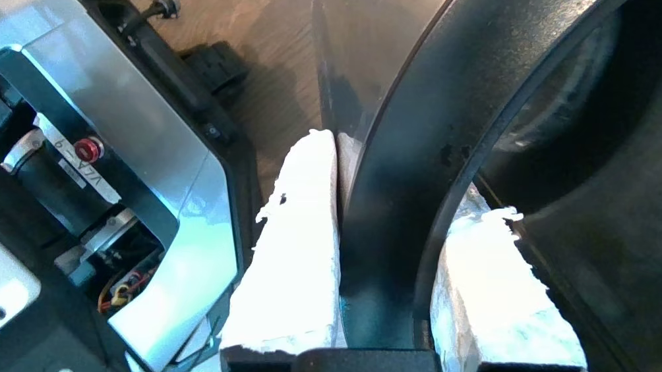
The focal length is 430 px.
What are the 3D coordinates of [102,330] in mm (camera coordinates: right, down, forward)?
(-181, 114, 345)

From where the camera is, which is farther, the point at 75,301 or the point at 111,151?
the point at 111,151

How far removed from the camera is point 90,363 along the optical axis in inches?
12.76

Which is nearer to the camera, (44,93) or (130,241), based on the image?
(44,93)

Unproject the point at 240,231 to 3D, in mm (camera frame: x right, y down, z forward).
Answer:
(-102, 51, 489)

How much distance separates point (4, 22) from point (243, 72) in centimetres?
26.6

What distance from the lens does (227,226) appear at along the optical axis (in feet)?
1.589

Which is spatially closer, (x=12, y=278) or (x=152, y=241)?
(x=12, y=278)

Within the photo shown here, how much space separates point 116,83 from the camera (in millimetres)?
432

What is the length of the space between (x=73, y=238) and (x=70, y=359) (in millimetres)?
155

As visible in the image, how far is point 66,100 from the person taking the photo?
454 millimetres

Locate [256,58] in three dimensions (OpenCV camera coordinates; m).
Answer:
(-0.113, -0.198, 0.655)

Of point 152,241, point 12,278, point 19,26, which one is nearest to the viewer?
point 12,278

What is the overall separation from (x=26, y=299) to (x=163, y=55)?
0.268m

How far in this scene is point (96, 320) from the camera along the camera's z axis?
0.347 metres

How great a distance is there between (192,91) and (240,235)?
16.8 centimetres

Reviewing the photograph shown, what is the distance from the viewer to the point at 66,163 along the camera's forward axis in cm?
50.2

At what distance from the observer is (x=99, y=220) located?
0.584m

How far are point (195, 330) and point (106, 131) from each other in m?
0.280

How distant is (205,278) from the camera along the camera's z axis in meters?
0.527

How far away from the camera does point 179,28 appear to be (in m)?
0.656

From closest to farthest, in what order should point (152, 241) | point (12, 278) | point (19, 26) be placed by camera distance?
point (12, 278) < point (19, 26) < point (152, 241)

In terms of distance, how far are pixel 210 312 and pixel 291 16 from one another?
431 millimetres
